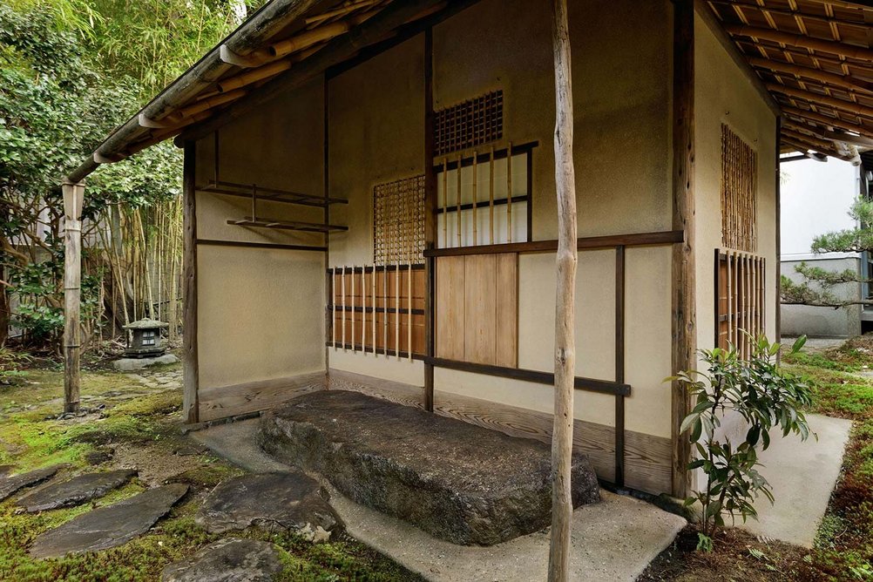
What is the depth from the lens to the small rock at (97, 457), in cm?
370.5
